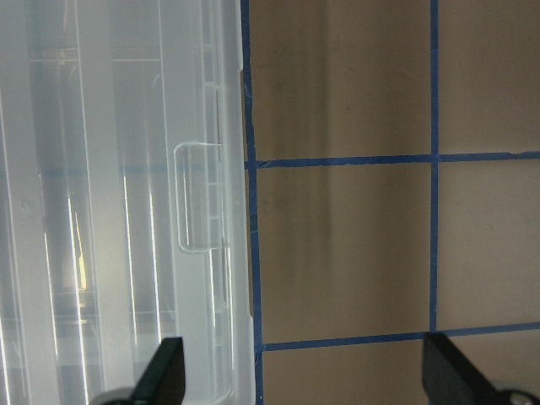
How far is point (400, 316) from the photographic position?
1.736 feet

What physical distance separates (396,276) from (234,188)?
0.290 m

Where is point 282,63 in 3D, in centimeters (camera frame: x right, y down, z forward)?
(0.9, -16.8, 48.2)

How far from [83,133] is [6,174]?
9.1cm

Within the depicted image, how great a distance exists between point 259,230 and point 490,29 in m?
0.395

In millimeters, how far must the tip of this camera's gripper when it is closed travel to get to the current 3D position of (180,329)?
332

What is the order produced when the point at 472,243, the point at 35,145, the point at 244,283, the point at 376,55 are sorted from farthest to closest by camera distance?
the point at 472,243 → the point at 376,55 → the point at 35,145 → the point at 244,283

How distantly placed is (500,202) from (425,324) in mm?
194

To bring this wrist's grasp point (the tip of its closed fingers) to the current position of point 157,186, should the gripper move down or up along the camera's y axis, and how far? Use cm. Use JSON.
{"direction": "up", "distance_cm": 7.5}

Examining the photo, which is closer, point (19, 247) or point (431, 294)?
point (19, 247)

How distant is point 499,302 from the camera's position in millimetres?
539

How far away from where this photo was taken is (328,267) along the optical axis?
51.4 centimetres

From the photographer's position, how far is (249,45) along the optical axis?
0.476 m

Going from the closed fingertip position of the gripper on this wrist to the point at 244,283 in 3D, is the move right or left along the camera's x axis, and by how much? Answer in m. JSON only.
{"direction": "left", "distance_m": 0.040}

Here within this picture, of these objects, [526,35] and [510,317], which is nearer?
[526,35]

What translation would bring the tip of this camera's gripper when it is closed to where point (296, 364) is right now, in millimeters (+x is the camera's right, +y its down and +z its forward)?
(18, 161, 363)

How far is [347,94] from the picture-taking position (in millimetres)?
493

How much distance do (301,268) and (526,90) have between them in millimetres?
378

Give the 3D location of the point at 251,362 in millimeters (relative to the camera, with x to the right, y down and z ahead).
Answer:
(-24, 160, 383)

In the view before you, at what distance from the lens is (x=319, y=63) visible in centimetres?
48.6

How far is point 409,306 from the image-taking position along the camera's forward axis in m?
0.529

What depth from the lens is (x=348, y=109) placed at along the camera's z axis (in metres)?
0.495

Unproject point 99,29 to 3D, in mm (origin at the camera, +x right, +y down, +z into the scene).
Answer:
(-186, -182, 413)

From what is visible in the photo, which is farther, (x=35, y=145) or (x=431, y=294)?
(x=431, y=294)

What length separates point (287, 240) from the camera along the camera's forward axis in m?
0.505

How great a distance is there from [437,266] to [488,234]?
82 millimetres

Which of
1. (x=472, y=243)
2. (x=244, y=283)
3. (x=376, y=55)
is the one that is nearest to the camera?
(x=244, y=283)
